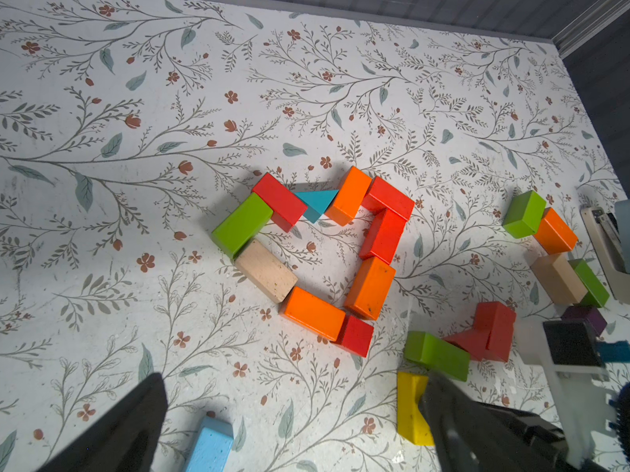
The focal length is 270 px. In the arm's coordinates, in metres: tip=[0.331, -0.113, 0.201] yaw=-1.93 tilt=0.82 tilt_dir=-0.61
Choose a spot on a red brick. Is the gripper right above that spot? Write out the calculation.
Red brick: at (280, 201)
Spot straight below the gripper: (246, 349)
Offset right in the image ~ 0.026 m
Offset up in the image ~ 0.139 m
Image right, in the arm's axes = (cos(yaw), sin(yaw)) = (cos(-1.93), sin(-1.93)) = (-0.352, -0.936)
Image up, in the arm's axes = (-sin(yaw), cos(yaw)) = (0.936, -0.352)
Move = offset right * image right + offset up * image up = 0.026 * (-0.352, -0.936) + 0.139 * (0.936, -0.352) = (0.121, -0.073) m
Target = tip + move = (0.331, -0.113) + (0.121, -0.073) = (0.452, -0.186) m
Distance to move = sqrt(0.121**2 + (-0.073)**2) = 0.141 m
Lined up (within 0.02 m)? 0.141 >= 0.02, so no
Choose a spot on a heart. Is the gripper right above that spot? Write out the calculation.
Heart: at (313, 311)
Spot straight below the gripper: (246, 349)
Offset right in the image ~ 0.061 m
Offset up in the image ~ 0.034 m
Image right, in the arm's axes = (cos(yaw), sin(yaw)) = (cos(-1.93), sin(-1.93)) = (-0.352, -0.936)
Image up, in the arm's axes = (-sin(yaw), cos(yaw)) = (0.936, -0.352)
Move = offset right * image right + offset up * image up = 0.061 * (-0.352, -0.936) + 0.034 * (0.936, -0.352) = (0.010, -0.069) m
Target = tip + move = (0.331, -0.113) + (0.010, -0.069) = (0.341, -0.182) m
Distance to move = sqrt(0.010**2 + (-0.069)**2) = 0.070 m
Lined up (within 0.02 m)? 0.070 >= 0.02, so no
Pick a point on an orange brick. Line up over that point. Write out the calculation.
Orange brick: at (350, 195)
Spot straight below the gripper: (246, 349)
Offset right in the image ~ 0.108 m
Offset up in the image ~ 0.156 m
Image right, in the arm's axes = (cos(yaw), sin(yaw)) = (cos(-1.93), sin(-1.93)) = (-0.352, -0.936)
Image up, in the arm's axes = (-sin(yaw), cos(yaw)) = (0.936, -0.352)
Move = offset right * image right + offset up * image up = 0.108 * (-0.352, -0.936) + 0.156 * (0.936, -0.352) = (0.108, -0.156) m
Target = tip + move = (0.331, -0.113) + (0.108, -0.156) = (0.439, -0.269) m
Distance to move = sqrt(0.108**2 + (-0.156)**2) = 0.190 m
Lined up to begin with (within 0.02 m)? 0.190 >= 0.02, so no
